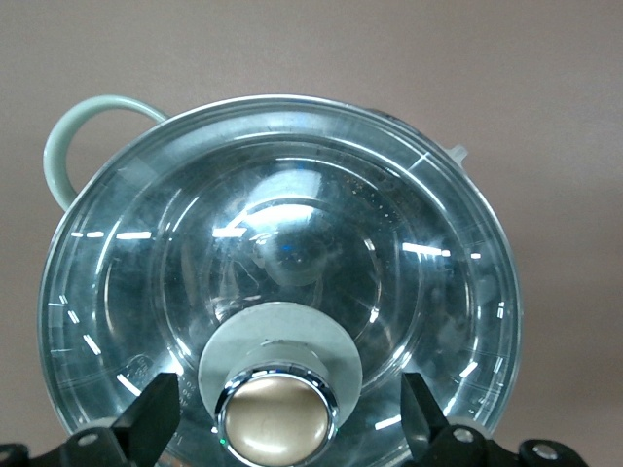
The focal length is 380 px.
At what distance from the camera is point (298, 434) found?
0.135 metres

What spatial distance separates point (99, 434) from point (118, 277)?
108 mm

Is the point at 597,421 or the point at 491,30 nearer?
the point at 491,30

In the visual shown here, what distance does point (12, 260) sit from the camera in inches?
12.34

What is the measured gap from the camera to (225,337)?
0.157 metres

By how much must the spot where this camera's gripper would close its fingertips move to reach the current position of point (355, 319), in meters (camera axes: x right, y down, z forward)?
(0.033, -0.017, 0.043)

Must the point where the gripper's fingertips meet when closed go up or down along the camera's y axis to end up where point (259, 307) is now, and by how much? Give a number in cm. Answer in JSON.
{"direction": "up", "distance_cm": 3.3}

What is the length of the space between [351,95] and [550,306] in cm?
25.5

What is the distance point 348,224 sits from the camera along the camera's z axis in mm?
199

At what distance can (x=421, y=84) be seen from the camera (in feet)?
0.984

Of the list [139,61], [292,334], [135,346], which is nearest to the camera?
[292,334]

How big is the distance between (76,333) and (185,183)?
9.6cm

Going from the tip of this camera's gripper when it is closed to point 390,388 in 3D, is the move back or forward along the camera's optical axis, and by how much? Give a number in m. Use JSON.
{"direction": "forward", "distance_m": 0.036}

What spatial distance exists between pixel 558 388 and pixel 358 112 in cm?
34.1

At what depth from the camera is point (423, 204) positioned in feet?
0.604

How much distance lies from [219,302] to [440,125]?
22.3cm

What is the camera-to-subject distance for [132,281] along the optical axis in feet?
0.661

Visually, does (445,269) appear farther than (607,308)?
No

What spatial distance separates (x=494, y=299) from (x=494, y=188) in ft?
0.531

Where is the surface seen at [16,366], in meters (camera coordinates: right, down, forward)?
(-0.262, 0.113, 0.329)

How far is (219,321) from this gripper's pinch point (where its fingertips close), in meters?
0.065

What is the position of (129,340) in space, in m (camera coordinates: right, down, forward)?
(-0.102, 0.057, 0.207)

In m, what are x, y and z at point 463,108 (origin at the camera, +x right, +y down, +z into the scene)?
(0.121, -0.105, 0.304)

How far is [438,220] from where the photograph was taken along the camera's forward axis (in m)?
0.185

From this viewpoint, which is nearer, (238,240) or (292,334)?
(292,334)

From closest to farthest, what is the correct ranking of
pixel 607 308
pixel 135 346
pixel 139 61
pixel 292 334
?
1. pixel 292 334
2. pixel 135 346
3. pixel 139 61
4. pixel 607 308

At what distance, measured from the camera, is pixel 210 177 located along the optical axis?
189 millimetres
